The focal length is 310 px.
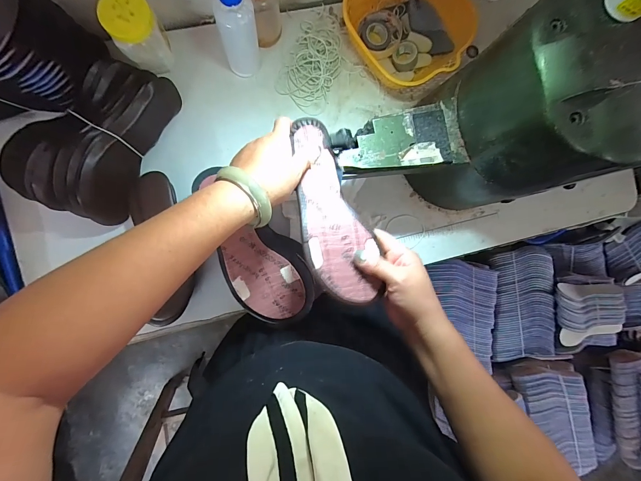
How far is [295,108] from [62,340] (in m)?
0.50

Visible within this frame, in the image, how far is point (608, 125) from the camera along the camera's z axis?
0.953 feet

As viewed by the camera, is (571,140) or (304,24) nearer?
(571,140)

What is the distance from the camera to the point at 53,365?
7.70 inches

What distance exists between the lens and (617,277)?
120.0cm

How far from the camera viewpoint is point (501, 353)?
44.16 inches

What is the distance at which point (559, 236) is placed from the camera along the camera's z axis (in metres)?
1.22

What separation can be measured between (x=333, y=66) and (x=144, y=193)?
401 mm

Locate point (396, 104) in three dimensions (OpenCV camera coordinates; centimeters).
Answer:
(14.7, -26.3, 59.9)

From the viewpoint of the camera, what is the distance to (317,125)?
39.2 centimetres

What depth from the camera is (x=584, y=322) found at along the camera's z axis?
1.13 m

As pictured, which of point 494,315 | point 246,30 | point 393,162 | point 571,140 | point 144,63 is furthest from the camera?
point 494,315

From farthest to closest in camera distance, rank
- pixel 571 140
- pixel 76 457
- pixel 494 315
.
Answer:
1. pixel 76 457
2. pixel 494 315
3. pixel 571 140

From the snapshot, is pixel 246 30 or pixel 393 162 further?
pixel 246 30

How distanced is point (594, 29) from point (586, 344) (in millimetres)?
1272

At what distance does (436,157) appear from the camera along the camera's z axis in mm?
411

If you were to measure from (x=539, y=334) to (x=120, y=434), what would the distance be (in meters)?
1.70

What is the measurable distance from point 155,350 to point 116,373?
16.6 cm

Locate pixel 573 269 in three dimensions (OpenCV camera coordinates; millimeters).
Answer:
(1006, 114, 1228)

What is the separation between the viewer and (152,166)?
0.54 m

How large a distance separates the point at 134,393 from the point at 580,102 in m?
1.62

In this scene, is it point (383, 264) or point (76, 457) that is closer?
point (383, 264)

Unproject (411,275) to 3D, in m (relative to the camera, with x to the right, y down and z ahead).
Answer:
(0.100, 0.038, 0.337)
